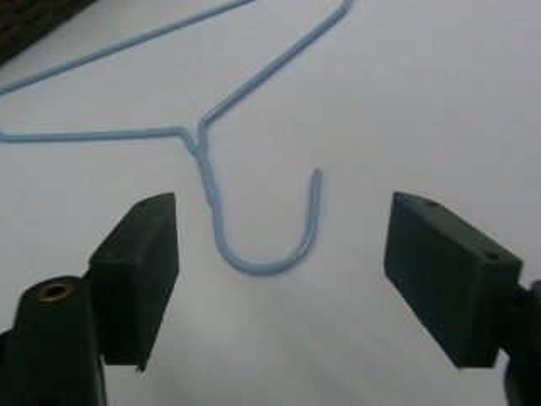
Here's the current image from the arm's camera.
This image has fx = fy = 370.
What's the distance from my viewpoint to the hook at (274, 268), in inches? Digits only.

6.7

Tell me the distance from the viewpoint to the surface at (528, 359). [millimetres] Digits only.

65

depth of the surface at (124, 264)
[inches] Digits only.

2.5

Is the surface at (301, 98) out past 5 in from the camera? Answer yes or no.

Yes

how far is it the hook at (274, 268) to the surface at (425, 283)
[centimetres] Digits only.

9.0

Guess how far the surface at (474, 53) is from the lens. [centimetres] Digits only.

21.5

